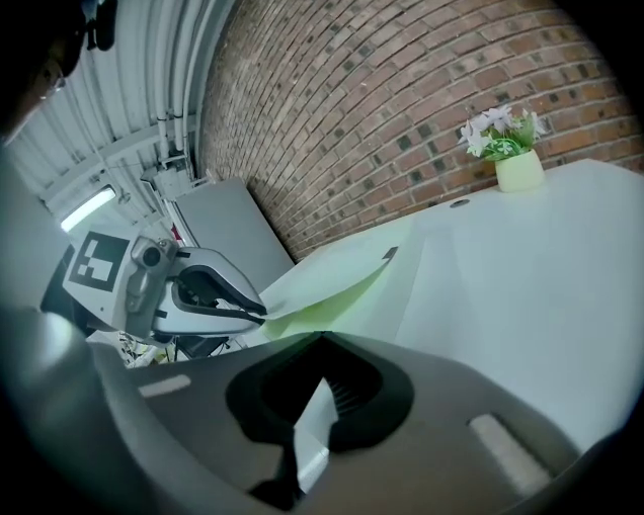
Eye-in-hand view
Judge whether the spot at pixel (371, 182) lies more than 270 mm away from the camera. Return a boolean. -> True
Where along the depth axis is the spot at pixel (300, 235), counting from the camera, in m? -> 1.022 m.
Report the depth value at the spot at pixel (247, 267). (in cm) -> 92.4 cm.
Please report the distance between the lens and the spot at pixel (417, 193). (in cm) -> 45.9 cm.
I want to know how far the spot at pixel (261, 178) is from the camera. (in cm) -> 94.2 cm.
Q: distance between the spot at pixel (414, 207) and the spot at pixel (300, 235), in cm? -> 71.8 cm.
